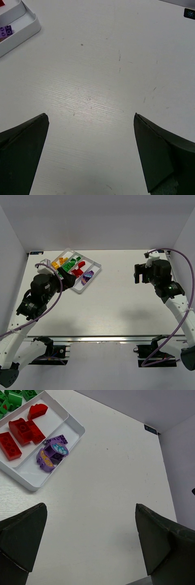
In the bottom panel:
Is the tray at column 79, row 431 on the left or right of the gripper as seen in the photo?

Left, as far as I can tell.

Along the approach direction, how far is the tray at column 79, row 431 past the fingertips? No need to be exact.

Approximately 16 in.

